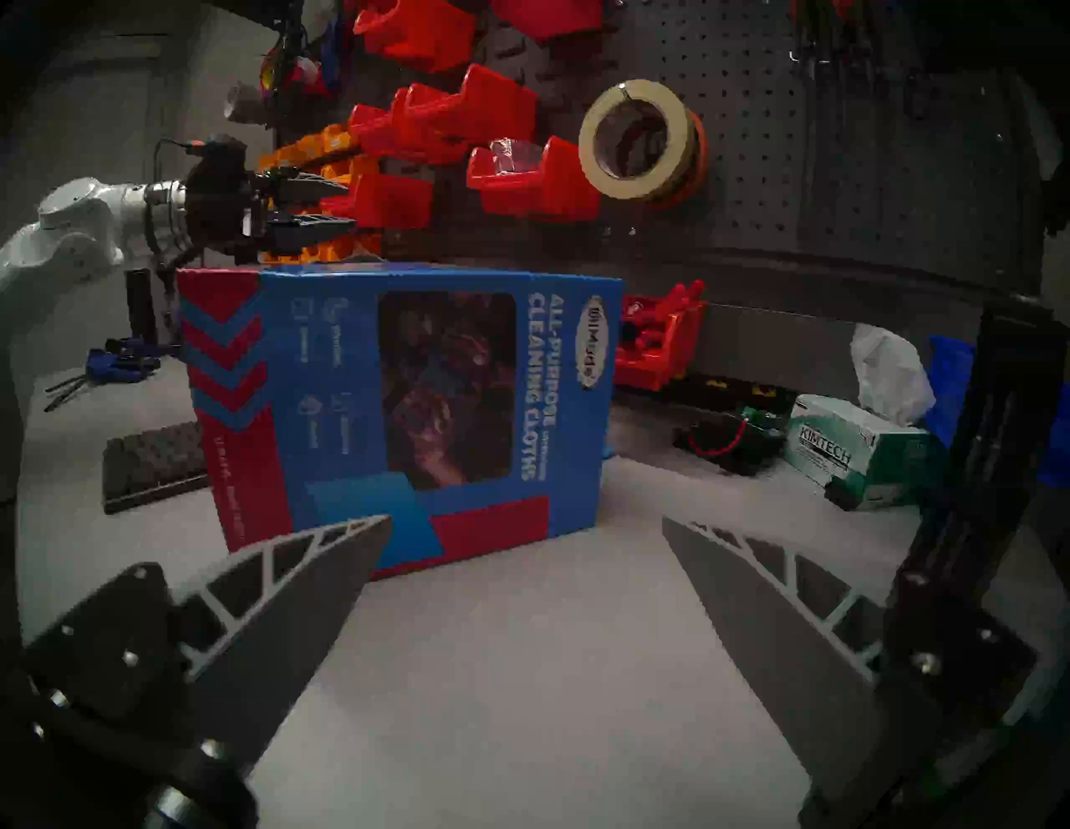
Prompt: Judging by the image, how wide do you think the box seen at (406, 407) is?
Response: Looks like 9.2 inches.

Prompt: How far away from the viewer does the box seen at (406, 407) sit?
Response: I'd estimate 8.4 inches.

